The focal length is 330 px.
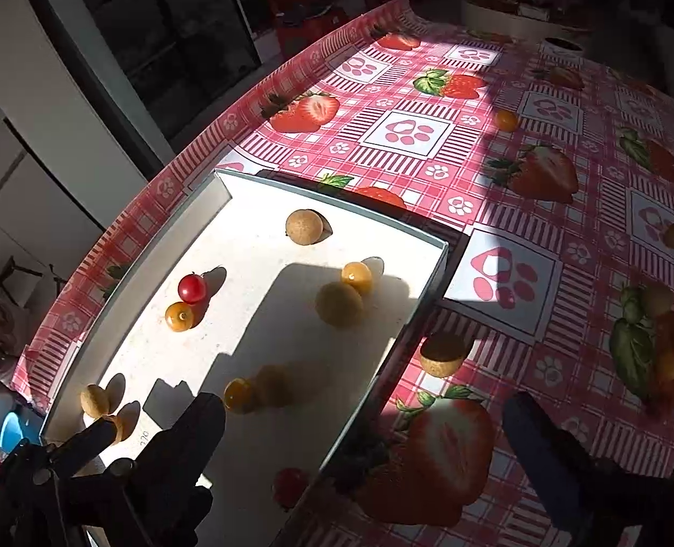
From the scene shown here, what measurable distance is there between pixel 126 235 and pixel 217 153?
0.119 m

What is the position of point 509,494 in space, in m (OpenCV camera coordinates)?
(0.089, 0.115, 0.128)

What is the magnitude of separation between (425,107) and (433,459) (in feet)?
1.059

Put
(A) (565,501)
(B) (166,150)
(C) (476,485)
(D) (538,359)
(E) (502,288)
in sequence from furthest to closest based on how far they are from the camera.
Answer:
(B) (166,150) → (E) (502,288) → (D) (538,359) → (C) (476,485) → (A) (565,501)

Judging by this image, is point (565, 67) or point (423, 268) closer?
point (423, 268)

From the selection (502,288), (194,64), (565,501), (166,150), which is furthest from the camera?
(194,64)

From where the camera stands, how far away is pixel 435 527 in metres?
0.129

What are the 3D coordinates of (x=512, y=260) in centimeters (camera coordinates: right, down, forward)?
(11.6, -1.0, 19.9)

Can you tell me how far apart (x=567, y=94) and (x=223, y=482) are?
0.514 meters

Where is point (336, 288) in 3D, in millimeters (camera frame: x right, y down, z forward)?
(0, 8, 188)

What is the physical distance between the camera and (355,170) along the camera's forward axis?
0.907 feet

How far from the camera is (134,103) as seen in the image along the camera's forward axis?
100.0cm

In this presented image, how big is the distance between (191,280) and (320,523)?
7.08 inches

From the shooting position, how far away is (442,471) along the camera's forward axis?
0.476 ft

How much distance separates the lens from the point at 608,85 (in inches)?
11.79

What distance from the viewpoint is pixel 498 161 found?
0.821 feet

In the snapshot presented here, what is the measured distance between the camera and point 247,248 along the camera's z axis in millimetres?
251

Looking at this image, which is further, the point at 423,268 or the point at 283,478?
the point at 423,268

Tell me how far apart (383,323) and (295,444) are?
8.8 centimetres

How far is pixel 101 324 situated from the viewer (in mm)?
215

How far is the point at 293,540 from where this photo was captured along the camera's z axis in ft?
0.457

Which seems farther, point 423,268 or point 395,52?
point 395,52

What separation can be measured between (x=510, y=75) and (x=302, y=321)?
39.7cm
